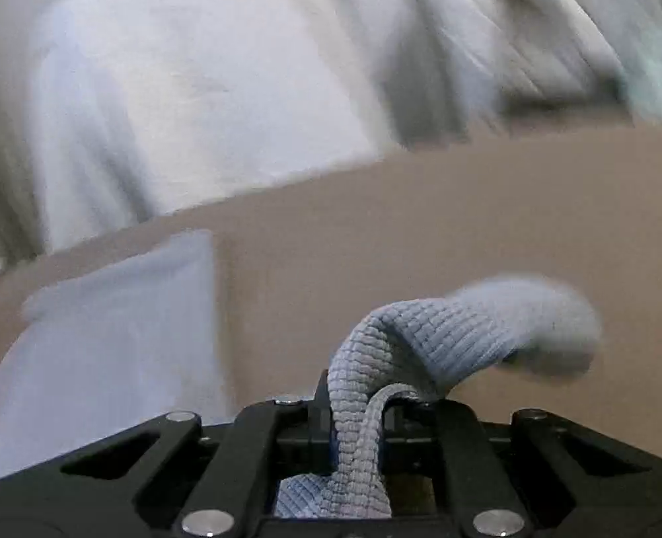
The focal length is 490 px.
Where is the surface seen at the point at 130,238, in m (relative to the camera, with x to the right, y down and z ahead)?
(-0.311, -0.046, 0.722)

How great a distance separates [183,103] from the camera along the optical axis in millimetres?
902

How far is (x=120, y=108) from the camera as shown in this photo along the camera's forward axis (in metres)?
0.893

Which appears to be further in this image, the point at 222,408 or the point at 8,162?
the point at 8,162

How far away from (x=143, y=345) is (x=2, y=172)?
1.240 meters

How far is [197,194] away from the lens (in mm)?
943

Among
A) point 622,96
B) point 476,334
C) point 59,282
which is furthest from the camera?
point 622,96

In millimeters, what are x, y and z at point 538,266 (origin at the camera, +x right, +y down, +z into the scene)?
(138, -2, 310)

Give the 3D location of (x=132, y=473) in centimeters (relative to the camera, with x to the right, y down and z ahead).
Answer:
(-3.1, 3.1, 6.8)

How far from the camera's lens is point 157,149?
908mm

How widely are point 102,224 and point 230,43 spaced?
1.636 ft

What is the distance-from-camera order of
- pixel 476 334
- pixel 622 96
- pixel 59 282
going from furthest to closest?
pixel 622 96 → pixel 59 282 → pixel 476 334

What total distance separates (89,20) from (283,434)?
108.3cm

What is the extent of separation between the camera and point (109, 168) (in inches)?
38.87

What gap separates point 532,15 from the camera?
829 millimetres

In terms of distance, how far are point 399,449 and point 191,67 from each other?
37.09 inches

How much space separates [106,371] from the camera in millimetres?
358

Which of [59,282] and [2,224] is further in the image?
[2,224]

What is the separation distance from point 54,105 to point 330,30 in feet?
2.134

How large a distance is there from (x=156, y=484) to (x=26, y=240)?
1.515 meters

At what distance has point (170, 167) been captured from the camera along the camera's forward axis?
3.025 feet

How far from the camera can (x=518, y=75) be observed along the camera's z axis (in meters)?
0.882

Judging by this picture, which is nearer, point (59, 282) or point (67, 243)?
point (59, 282)
